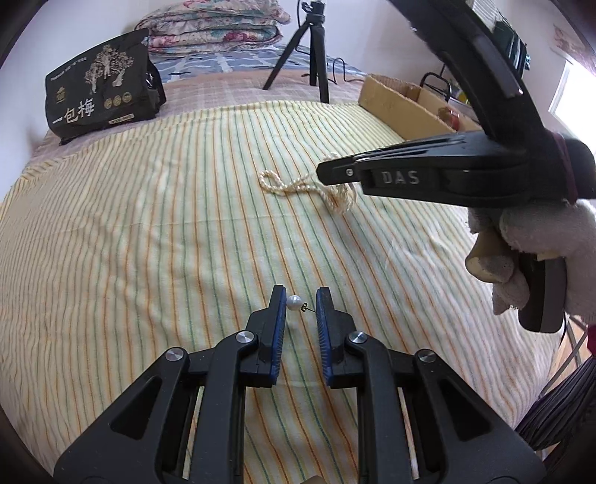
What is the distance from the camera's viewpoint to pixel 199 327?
113mm

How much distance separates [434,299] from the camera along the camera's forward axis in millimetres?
143

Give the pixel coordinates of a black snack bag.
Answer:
(100, 97)

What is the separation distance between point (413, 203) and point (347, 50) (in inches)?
71.64

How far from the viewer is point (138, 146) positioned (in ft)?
0.677

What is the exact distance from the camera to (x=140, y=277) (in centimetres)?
12.2

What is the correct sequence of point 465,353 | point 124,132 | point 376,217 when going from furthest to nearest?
point 124,132 > point 376,217 > point 465,353

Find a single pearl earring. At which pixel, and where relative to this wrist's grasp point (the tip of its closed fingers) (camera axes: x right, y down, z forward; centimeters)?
[294,301], offset (-0.3, 0.3, -0.4)

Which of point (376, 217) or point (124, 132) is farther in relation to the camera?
point (124, 132)

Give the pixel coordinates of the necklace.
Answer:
(282, 185)

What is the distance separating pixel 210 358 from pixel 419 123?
12.91 inches

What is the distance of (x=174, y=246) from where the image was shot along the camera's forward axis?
14.1cm

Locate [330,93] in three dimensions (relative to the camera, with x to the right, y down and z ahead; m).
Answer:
(0.061, -0.276, 0.386)

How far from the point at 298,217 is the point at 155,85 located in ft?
1.051

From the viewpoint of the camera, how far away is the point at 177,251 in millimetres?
139

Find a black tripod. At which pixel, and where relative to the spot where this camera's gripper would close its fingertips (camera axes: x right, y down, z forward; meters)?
(319, 54), offset (0.034, -0.332, 0.163)

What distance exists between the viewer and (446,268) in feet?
0.535

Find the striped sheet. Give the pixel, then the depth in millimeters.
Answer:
(148,231), 143 millimeters

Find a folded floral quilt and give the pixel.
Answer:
(212,29)

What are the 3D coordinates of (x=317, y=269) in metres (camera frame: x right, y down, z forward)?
(0.012, 0.023, 0.147)

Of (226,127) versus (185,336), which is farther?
(226,127)

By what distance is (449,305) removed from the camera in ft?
0.464

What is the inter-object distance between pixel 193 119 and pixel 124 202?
0.517 feet
